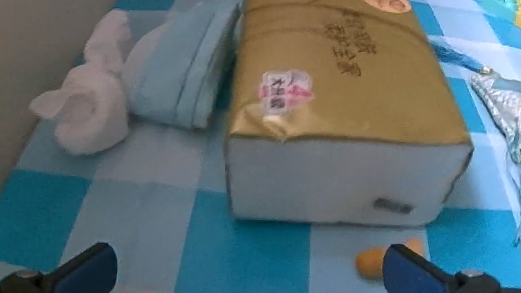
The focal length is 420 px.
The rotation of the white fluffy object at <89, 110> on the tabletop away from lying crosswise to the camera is 85°.
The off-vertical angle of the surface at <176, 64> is 70°.
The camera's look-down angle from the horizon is 48°.
